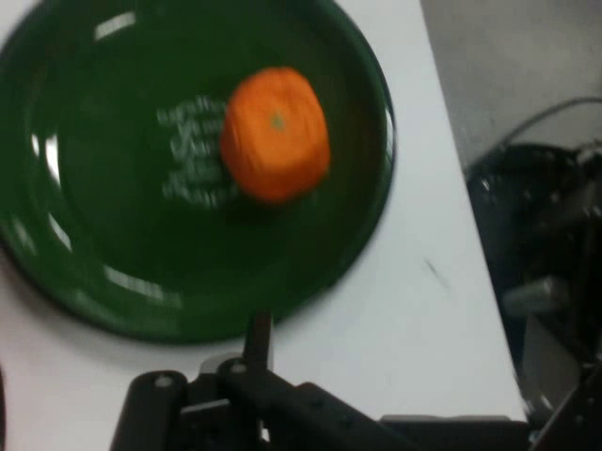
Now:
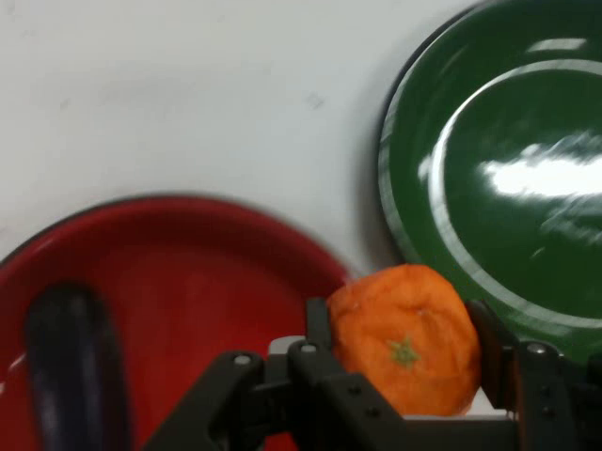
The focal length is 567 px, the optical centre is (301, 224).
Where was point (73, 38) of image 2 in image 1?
out of view
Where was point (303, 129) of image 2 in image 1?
out of view
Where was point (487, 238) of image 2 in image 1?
[107, 221]
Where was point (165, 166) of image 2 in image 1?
out of view
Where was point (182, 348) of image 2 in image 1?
out of view
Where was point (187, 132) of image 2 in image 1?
out of view
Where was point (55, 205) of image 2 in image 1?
out of view
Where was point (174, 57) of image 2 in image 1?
out of view
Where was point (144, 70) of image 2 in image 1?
out of view
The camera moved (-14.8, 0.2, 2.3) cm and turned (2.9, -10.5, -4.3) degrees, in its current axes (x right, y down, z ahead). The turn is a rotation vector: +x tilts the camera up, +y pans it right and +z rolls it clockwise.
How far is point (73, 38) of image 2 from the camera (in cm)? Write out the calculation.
Same point in image 1: out of view, so can't triangulate
Depth ~ 33.6 cm
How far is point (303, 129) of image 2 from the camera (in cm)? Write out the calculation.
Same point in image 1: out of view, so can't triangulate
Depth ~ 32.3 cm
